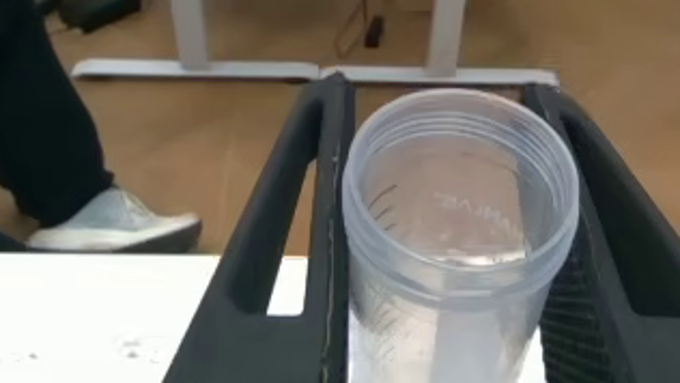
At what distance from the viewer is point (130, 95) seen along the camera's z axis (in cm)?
165.6

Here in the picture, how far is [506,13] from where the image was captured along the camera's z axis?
1.948 m

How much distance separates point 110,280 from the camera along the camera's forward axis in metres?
0.362

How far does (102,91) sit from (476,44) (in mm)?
953

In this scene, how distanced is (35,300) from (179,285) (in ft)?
0.225

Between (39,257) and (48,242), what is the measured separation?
2.887ft

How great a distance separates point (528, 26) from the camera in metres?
1.900

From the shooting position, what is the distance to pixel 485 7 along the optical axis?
197.8cm

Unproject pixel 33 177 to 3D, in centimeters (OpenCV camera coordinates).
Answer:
(-49.2, -2.4, 115.6)

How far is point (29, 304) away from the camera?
352 millimetres

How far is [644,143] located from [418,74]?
547mm

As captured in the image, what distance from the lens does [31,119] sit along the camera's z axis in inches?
44.02

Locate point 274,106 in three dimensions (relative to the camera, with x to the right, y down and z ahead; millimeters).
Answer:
(-149, -198, 1623)

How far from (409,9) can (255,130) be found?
680mm

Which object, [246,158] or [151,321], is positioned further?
[246,158]

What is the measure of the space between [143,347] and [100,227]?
931mm

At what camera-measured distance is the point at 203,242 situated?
4.343ft

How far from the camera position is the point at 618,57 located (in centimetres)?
179.5

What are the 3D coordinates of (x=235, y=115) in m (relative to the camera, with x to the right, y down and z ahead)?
(-0.235, -0.176, 1.605)
